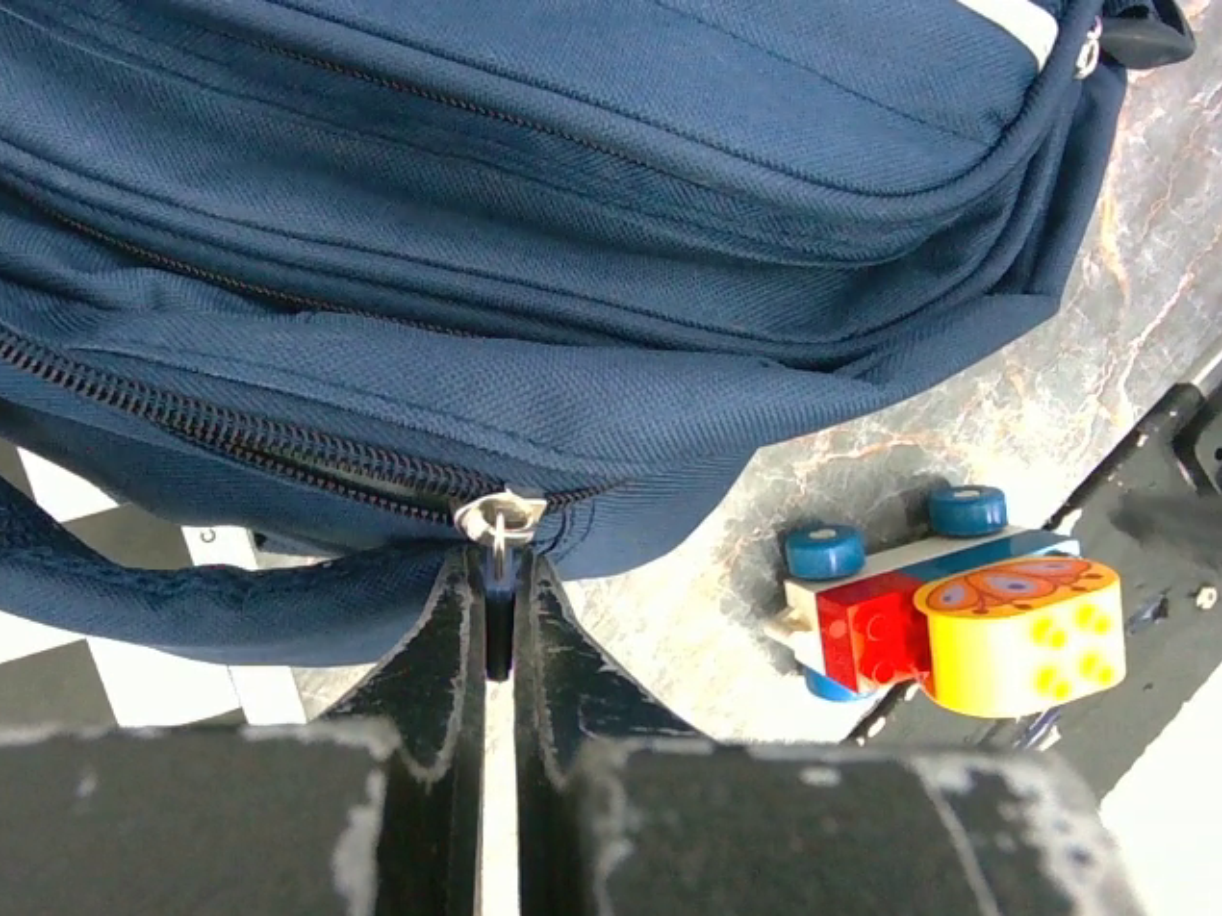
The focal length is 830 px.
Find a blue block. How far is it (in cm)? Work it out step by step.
Pixel: (1026, 543)
Edge pixels: (901, 571), (1071, 538)
Size in pixels = √((1071 - 901)² + (571 - 538)²) = 173 px
Real size ≈ 6.4 cm
Depth = focal length × real size / size in pixels = 830 × 6.4 / 173 = 30.7 cm
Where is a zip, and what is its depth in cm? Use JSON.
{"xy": [289, 451], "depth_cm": 13.2}
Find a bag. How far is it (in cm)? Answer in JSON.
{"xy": [351, 264], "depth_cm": 14.4}
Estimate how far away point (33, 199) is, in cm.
14.0
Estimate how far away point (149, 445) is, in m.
0.144
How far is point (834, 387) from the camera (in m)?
0.142
